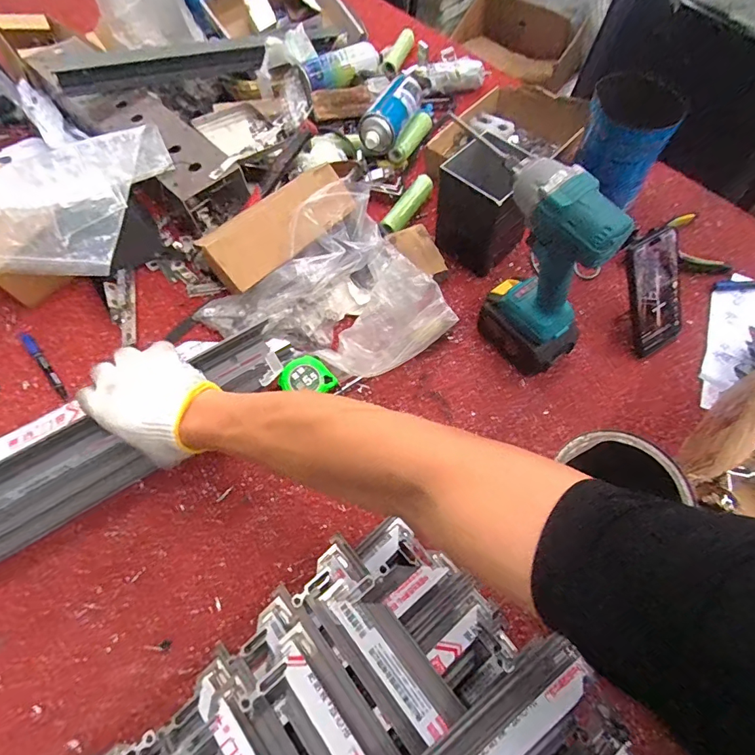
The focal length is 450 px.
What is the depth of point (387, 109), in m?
0.687
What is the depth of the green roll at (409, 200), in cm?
69.2
